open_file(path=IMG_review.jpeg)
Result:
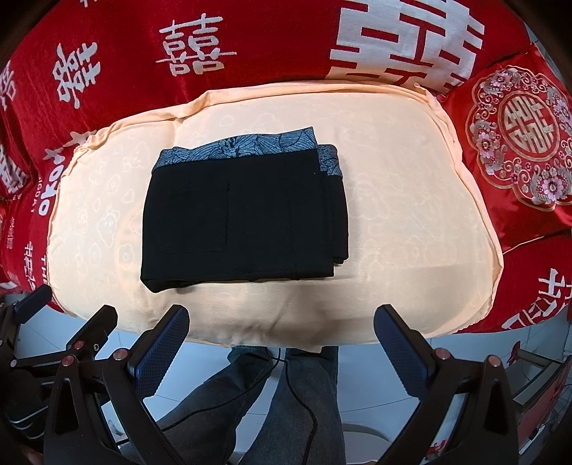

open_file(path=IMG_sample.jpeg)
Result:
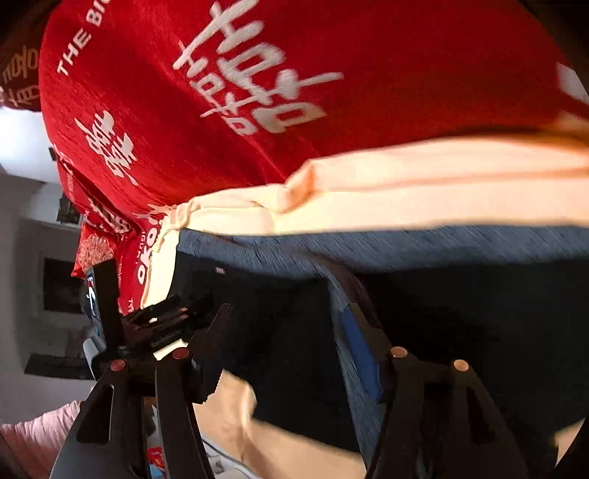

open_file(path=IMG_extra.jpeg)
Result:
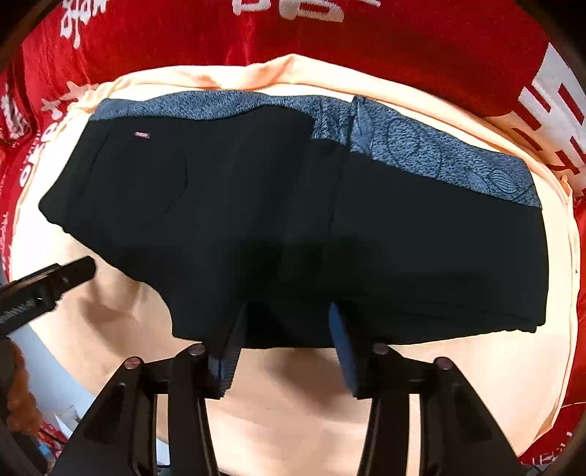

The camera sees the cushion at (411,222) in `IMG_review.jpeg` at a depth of 30.7 centimeters.
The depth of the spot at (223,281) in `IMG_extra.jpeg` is 13.3 centimeters.
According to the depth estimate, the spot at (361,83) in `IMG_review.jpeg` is 35.9 centimeters from the camera.
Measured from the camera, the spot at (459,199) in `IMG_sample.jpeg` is 14.6 centimeters away.
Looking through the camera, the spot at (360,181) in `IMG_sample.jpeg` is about 20.8 centimeters away.
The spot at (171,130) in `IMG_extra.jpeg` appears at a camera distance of 18.4 centimeters.
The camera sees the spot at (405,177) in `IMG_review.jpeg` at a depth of 32.0 centimeters.
